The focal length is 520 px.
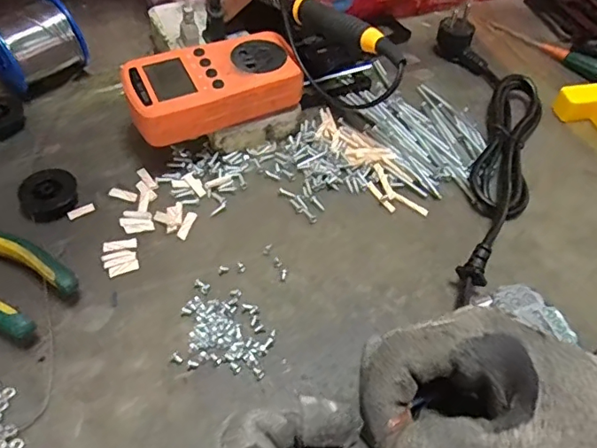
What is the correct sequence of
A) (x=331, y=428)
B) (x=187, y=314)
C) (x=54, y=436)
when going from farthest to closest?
(x=187, y=314)
(x=54, y=436)
(x=331, y=428)

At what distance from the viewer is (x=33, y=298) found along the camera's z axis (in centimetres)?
33.4

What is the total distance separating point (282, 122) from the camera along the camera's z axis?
0.41 metres

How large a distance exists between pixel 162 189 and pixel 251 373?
15.7 centimetres

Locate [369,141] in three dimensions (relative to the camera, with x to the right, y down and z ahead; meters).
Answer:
(0.058, -0.068, 0.423)

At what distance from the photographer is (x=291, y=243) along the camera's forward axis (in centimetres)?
36.8

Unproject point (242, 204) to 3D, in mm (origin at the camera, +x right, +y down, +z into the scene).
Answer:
(-42, -15, 387)

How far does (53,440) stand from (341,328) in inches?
6.94

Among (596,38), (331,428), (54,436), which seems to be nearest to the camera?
(331,428)

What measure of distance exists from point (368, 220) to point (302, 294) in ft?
0.27

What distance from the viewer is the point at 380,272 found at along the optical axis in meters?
0.36

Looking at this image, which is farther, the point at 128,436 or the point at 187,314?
the point at 187,314

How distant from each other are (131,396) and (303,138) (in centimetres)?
23.6

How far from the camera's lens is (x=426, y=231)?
38.2 centimetres

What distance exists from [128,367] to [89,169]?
0.17 m

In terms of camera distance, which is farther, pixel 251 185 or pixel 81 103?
pixel 81 103

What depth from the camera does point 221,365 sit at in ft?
1.01

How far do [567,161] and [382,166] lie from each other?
159mm

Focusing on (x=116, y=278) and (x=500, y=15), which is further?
(x=500, y=15)

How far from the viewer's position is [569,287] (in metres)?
0.35

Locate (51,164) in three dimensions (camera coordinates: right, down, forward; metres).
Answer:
(-0.192, -0.047, 0.402)

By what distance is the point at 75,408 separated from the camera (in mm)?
291

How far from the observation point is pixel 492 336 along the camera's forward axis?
205mm
